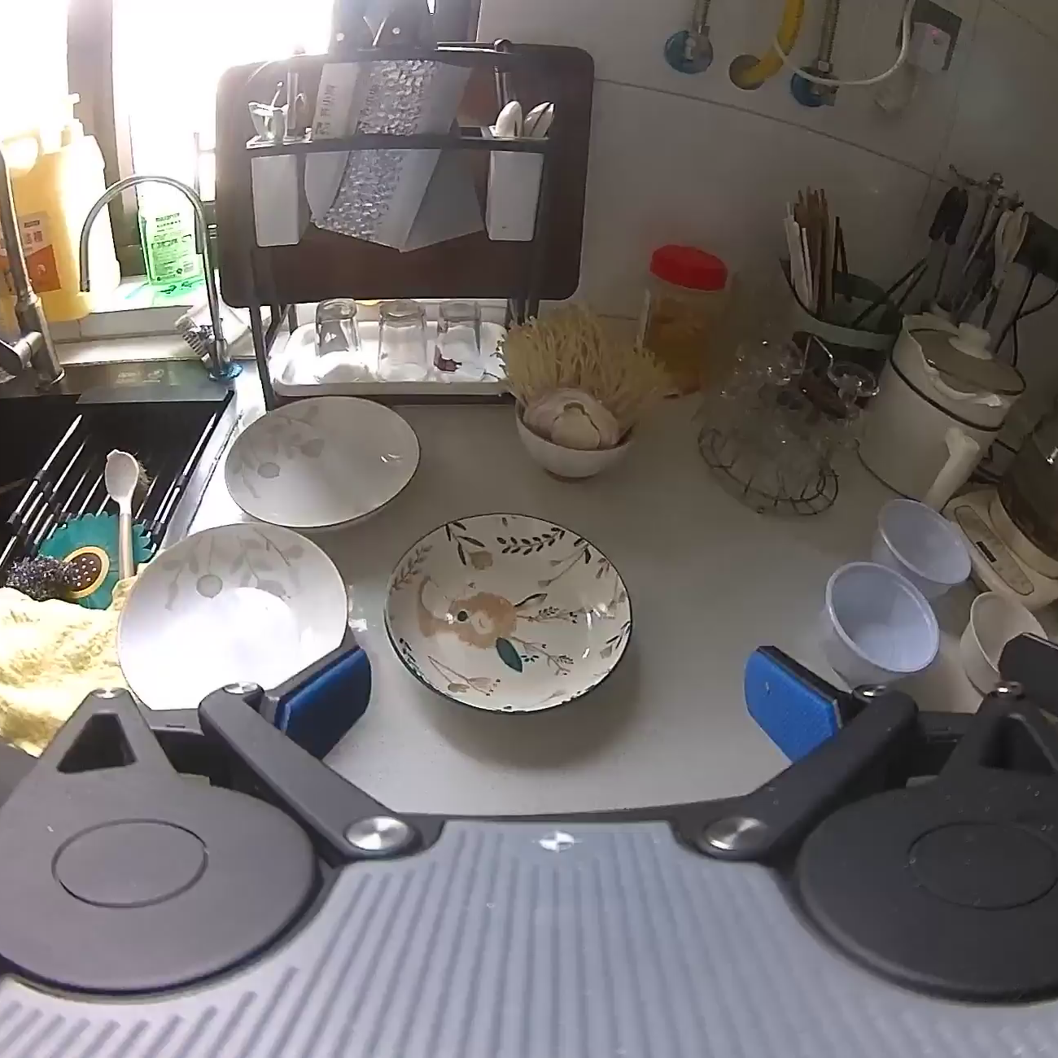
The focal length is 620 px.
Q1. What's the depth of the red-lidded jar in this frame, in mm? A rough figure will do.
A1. 668

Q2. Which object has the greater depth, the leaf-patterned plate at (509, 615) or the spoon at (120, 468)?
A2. spoon

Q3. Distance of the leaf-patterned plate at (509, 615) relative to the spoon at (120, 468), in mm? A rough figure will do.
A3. 502

